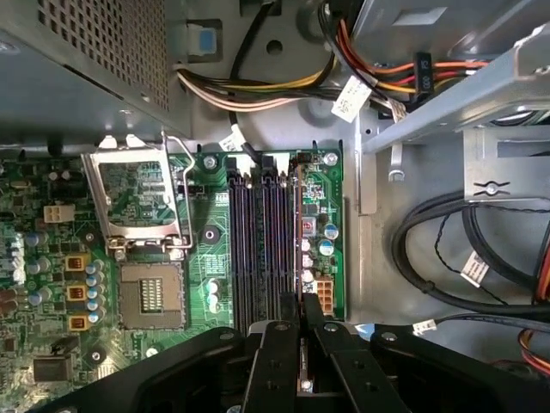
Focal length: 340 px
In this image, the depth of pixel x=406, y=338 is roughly 11 centimeters.
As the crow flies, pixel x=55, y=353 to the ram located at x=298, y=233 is 17 centimeters.
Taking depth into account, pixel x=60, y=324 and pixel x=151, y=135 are 14 centimeters apart.
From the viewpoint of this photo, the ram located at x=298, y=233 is 20 centimeters away.
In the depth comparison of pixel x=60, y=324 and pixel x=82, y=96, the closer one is pixel x=82, y=96.
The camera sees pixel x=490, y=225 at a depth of 21 centimeters.
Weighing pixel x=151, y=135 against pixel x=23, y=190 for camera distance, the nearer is pixel x=151, y=135.
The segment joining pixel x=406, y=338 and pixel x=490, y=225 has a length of 15 centimeters.
